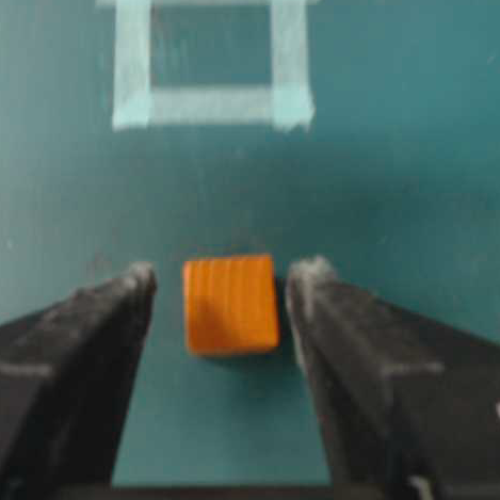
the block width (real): 0.025 meters
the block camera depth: 0.182 meters
